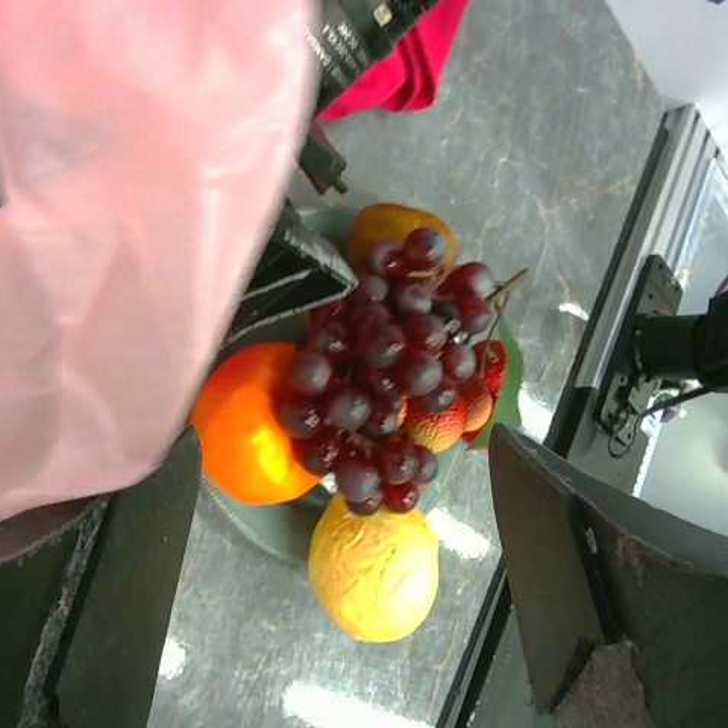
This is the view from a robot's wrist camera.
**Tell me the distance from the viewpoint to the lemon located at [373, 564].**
approximately 11.9 in

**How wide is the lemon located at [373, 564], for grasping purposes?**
approximately 2.7 in

